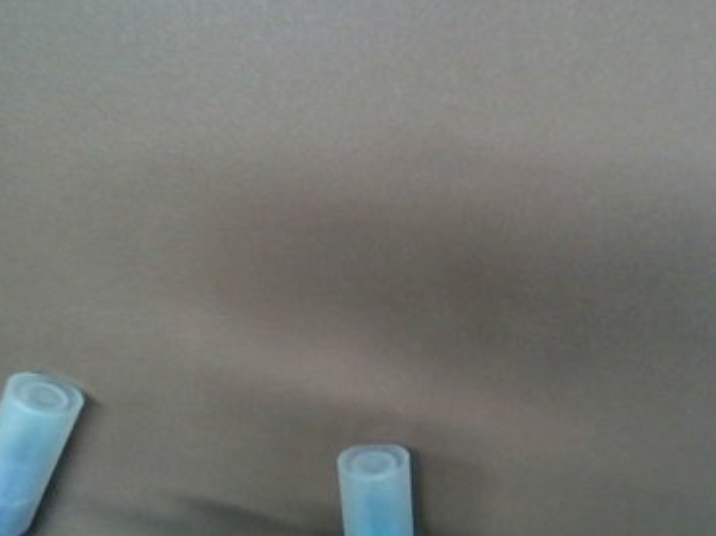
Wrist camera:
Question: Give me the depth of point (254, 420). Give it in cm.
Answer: Looking through the camera, point (254, 420) is about 16.8 centimetres away.

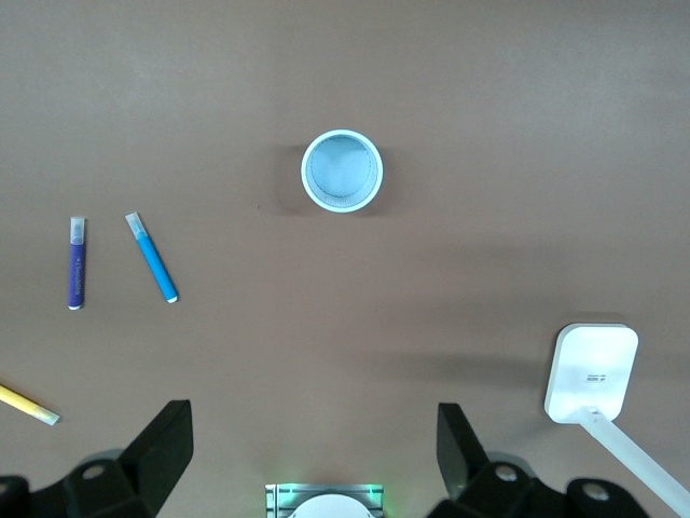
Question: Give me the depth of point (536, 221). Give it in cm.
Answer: Looking through the camera, point (536, 221) is about 58.1 centimetres away.

